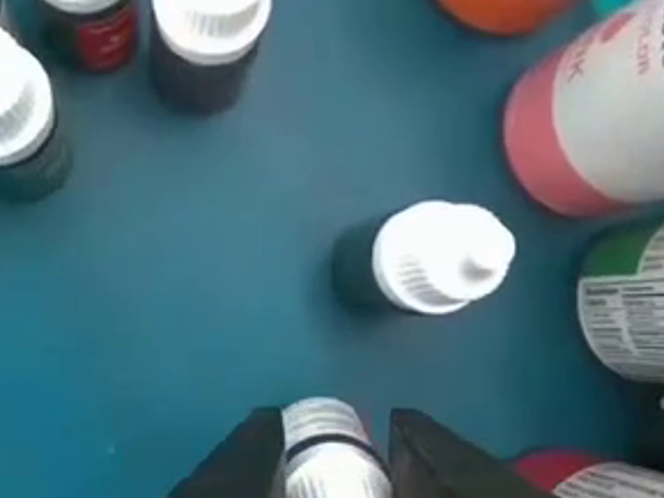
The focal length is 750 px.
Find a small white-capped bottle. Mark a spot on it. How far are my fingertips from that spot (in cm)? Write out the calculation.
Where the fingertips would meet: at (336, 433), depth ≈ 10.9 cm
Small white-capped bottle: at (423, 260), depth ≈ 11.1 cm
Ahead = object depth - fingertip depth = 11.1 - 10.9 = 0.2 cm
Right of the fingertips ≈ 1.3 cm
Down from the fingertips ≈ -2.5 cm
Distance = sqrt(ahead^2 + right^2 + down^2) = sqrt(0.2^2 + 1.3^2 + (-2.5)^2) = 2.8 cm
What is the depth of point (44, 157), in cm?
12.2
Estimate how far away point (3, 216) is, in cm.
14.1
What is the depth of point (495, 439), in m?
0.156
